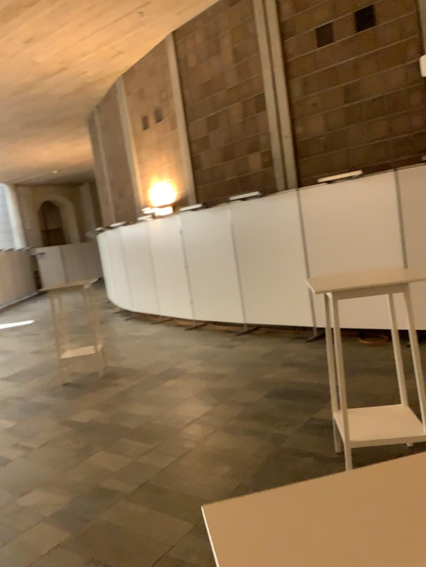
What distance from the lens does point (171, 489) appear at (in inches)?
117

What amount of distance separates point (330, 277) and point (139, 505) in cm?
177

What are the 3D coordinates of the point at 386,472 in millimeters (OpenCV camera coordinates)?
(263, 294, 721)

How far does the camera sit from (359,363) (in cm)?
477

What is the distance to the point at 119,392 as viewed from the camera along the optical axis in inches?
195

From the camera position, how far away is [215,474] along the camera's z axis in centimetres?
309

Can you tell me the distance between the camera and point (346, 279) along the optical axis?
2.82m

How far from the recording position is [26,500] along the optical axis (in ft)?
10.1

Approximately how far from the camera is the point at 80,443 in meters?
3.85

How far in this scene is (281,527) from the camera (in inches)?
24.6

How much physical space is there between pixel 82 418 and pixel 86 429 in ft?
0.96

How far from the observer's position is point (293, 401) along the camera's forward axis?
409 cm

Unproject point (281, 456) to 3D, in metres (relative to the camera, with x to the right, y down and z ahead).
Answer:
(0.47, 1.20, 3.18)

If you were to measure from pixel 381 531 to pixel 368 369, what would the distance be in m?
4.17

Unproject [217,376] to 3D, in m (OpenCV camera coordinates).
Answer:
(0.06, 1.04, 4.98)

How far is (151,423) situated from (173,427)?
0.83 feet
